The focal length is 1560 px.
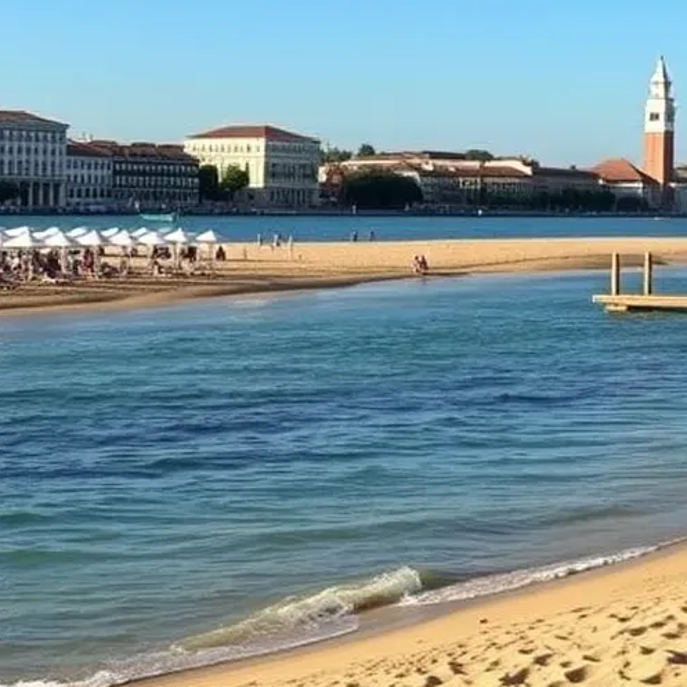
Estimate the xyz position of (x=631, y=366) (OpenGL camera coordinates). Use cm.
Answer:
(522, -43, -2817)

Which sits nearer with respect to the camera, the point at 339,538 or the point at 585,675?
the point at 585,675

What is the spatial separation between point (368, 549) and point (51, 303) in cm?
3273

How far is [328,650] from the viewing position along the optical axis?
8885 millimetres

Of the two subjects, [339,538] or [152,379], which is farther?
[152,379]

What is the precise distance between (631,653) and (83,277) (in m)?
46.7

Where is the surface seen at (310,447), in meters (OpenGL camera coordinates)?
(-0.38, -1.19, -18.08)

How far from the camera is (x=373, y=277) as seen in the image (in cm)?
6096

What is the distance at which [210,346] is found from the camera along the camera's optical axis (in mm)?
32639

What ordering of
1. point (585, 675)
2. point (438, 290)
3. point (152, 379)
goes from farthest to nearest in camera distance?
point (438, 290), point (152, 379), point (585, 675)

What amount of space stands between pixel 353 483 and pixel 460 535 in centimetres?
301

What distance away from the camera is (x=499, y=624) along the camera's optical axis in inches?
355

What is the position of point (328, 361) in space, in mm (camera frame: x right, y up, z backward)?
(-279, -333, -29201)

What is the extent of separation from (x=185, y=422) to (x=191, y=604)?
1041 cm

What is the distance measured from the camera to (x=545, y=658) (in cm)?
692

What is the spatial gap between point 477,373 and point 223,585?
16323 mm

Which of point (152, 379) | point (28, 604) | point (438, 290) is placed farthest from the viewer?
point (438, 290)

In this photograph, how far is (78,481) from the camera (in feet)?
52.0

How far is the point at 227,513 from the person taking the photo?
45.4 ft

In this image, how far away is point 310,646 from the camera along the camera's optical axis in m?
9.09

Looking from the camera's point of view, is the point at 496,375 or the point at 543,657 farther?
the point at 496,375

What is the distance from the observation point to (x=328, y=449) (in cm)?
1787

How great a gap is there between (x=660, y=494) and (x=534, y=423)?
5.82 meters
